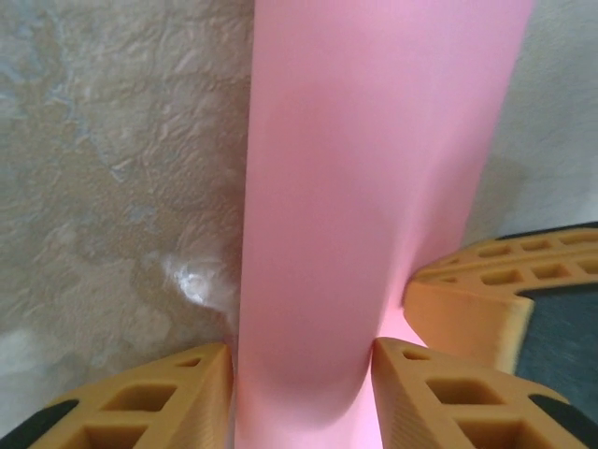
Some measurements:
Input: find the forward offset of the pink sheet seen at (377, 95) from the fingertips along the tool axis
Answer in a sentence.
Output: Looking down the gripper's axis, the fingertips are behind the pink sheet seen at (377, 95) by 0.9 cm.
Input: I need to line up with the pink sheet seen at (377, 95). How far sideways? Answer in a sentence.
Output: To be in line with the pink sheet seen at (377, 95), the fingertips should slide 1.6 cm to the right.
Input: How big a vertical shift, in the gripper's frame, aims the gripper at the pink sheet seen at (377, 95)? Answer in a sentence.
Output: In the tool frame, the up-or-down offset from the tool line to the pink sheet seen at (377, 95) is 6.2 cm up.
